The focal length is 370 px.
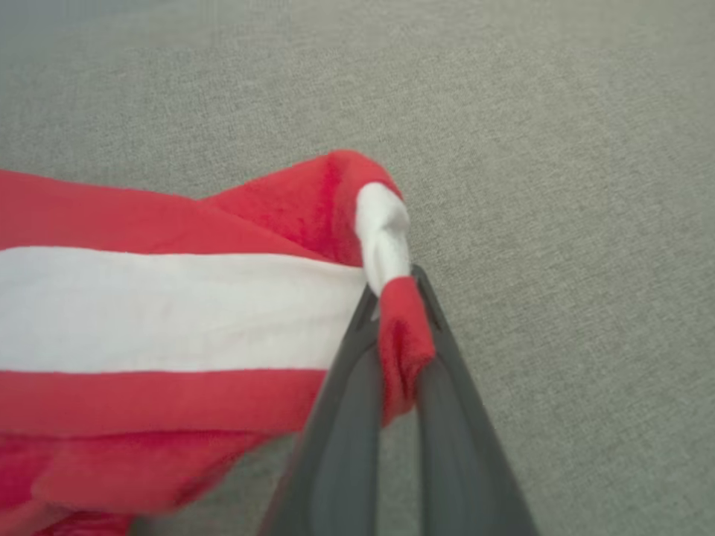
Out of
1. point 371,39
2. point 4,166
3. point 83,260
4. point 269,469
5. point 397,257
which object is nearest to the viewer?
point 397,257

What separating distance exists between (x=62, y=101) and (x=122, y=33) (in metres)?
0.068

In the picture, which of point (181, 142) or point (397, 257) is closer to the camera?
point (397, 257)

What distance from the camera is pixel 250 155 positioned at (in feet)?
0.581

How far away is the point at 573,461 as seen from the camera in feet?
0.406

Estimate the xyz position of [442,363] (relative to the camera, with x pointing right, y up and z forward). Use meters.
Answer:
(0.017, -0.019, 0.072)

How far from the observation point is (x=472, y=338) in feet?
0.456

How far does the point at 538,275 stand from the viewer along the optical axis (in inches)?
5.81

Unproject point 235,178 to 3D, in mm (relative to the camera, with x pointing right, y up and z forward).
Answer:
(-56, 42, 172)

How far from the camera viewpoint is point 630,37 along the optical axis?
0.704 feet

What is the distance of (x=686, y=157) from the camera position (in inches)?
6.73

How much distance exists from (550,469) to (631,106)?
0.195 meters

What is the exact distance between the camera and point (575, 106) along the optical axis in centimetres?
18.6

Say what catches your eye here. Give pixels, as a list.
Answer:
- garment (135, 313)

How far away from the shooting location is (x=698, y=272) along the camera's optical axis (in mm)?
147

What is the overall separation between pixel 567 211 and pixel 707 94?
14.1cm

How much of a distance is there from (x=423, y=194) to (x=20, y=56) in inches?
10.59
